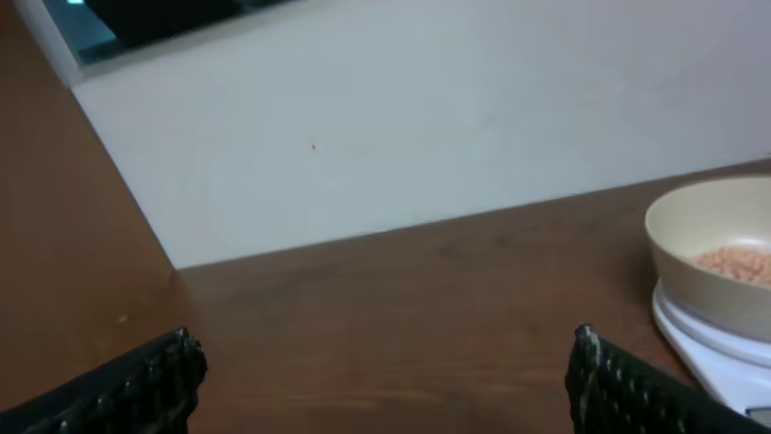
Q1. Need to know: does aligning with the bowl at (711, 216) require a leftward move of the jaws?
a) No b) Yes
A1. a)

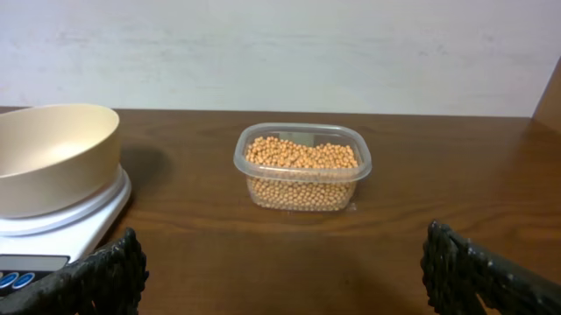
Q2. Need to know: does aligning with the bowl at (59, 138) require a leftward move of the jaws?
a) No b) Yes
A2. b)

